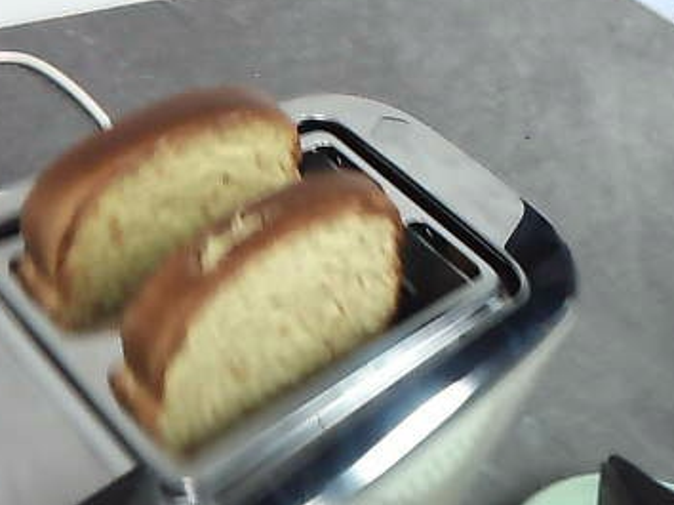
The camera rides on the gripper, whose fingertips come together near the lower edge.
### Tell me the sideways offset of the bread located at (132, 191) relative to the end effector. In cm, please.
Close to 7.7 cm left.

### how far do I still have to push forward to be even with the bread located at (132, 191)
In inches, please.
5.9 in or so.

